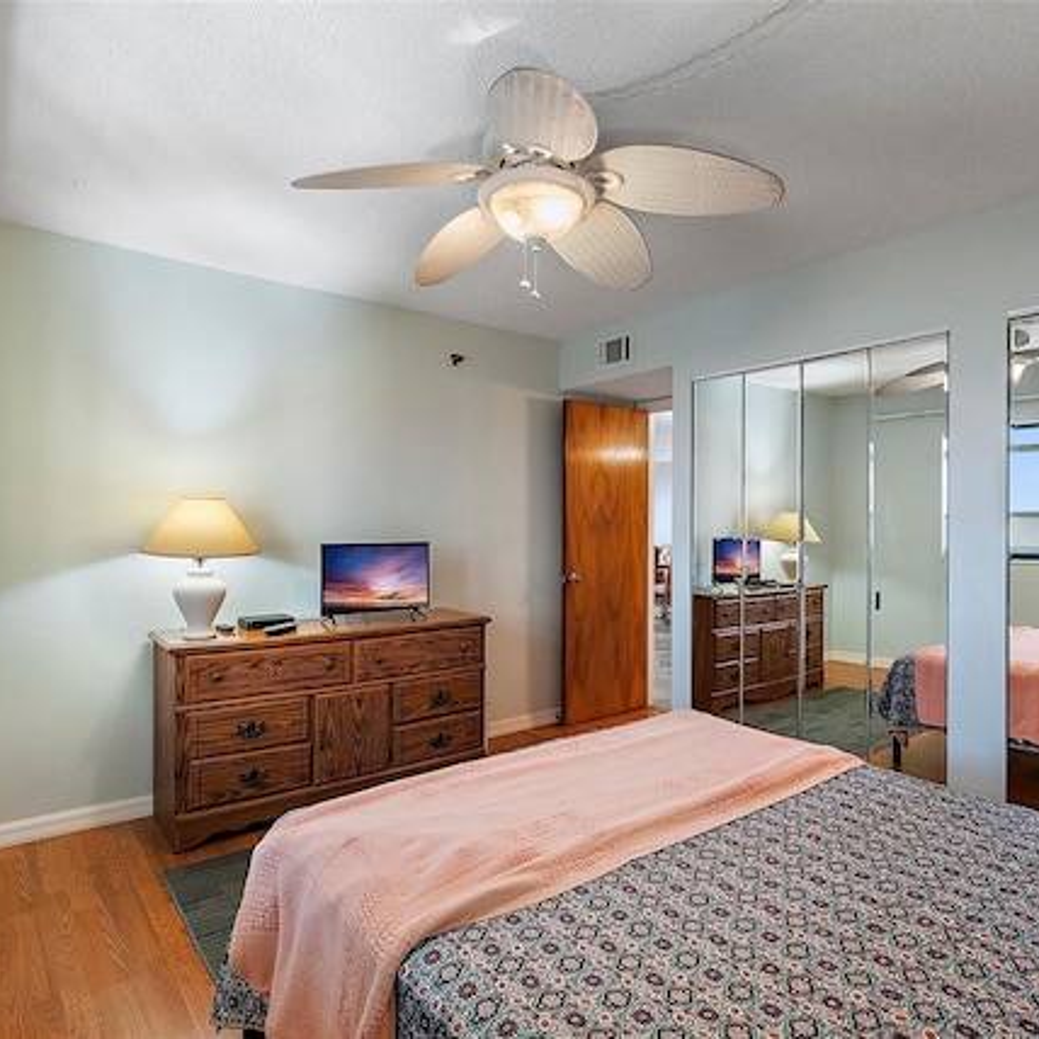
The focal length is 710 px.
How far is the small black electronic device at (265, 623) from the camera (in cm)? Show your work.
Endpoints: (236, 624), (296, 620)
Actual span ≈ 27.5 cm
Apparent span = √((296 − 236)² + (624 − 620)²) = 60 px
Depth = focal length × actual span / apparent span = 710 × 27.5 / 60 = 325.4 cm
